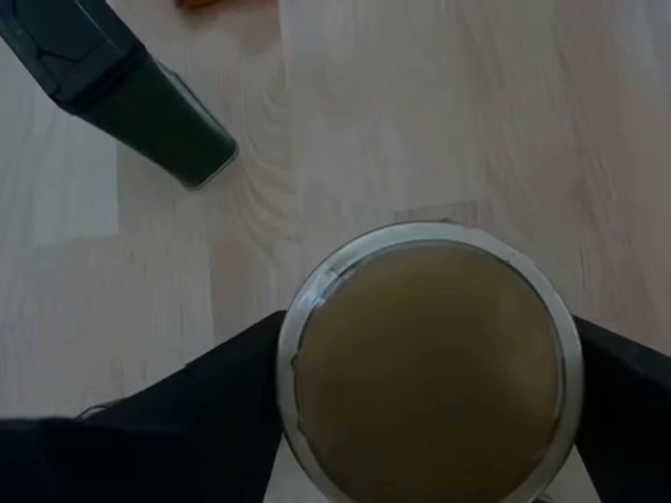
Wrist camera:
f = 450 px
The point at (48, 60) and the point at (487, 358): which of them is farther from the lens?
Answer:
the point at (48, 60)
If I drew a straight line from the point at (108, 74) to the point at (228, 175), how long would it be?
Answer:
8.0 centimeters
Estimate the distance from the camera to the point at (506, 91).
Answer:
20.3 centimeters
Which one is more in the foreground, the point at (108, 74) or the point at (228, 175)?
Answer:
the point at (108, 74)
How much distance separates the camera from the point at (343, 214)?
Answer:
20.5 centimeters
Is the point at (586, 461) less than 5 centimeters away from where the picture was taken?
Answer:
no
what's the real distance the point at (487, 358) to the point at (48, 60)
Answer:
15.1 centimeters
